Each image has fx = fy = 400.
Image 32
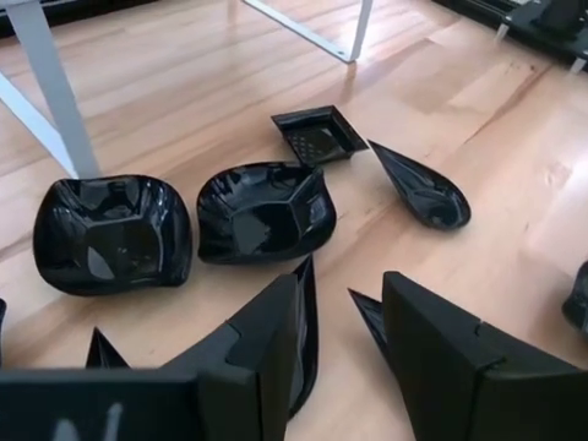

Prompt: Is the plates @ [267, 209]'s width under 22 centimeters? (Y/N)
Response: Y

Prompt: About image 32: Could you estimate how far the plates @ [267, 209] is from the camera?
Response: 27.6 centimeters

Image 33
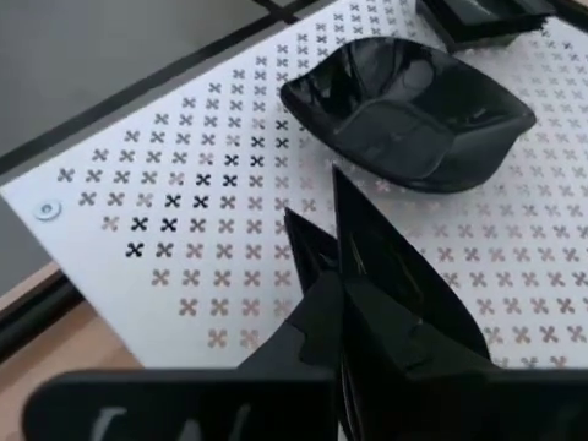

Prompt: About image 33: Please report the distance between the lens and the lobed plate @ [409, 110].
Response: 16.5 centimeters

